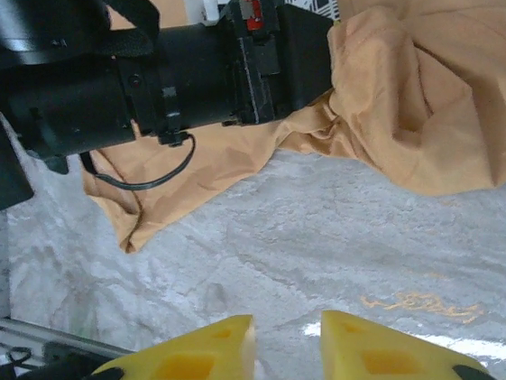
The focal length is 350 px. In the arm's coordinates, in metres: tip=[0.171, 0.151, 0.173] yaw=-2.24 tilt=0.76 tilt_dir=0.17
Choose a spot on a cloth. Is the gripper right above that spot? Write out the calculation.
Cloth: at (450, 97)
Going straight down, the gripper lands at: (432, 255)
Offset right in the picture ≈ 0.017 m
Offset up in the picture ≈ 0.096 m
Picture right, in the arm's axes = (cos(yaw), sin(yaw)) = (cos(-2.24), sin(-2.24)) = (-0.620, -0.784)
Picture up, in the arm's axes = (-sin(yaw), cos(yaw)) = (0.784, -0.620)
Move = offset right × picture right + offset up × picture up = 0.017 × (-0.620, -0.784) + 0.096 × (0.784, -0.620) = (0.065, -0.073) m
Goal = tip + move = (0.171, 0.151) + (0.065, -0.073) = (0.236, 0.078) m
Distance to move = √(0.065² + (-0.073)²) = 0.098 m
Lined up (within 0.02 m)? 0.098 ≥ 0.02, so no
